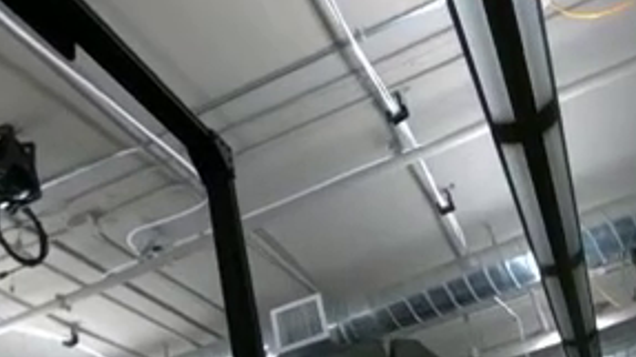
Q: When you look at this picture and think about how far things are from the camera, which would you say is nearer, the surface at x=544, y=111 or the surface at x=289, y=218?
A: the surface at x=544, y=111
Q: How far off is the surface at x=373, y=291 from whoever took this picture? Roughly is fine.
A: 4.4 meters
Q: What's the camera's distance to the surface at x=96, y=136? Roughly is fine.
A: 2.9 meters
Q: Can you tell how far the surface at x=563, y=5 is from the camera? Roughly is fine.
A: 2.9 meters
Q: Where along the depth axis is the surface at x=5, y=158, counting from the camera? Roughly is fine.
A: 2.8 meters
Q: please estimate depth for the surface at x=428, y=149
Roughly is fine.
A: 3.4 meters
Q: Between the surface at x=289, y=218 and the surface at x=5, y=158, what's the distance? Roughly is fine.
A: 1.4 meters
